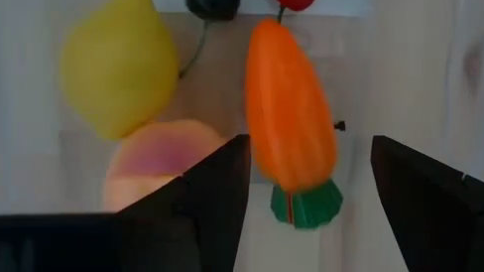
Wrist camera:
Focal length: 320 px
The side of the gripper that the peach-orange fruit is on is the left.
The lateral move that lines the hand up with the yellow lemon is 7 cm left.
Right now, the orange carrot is 2 cm from the gripper tips.
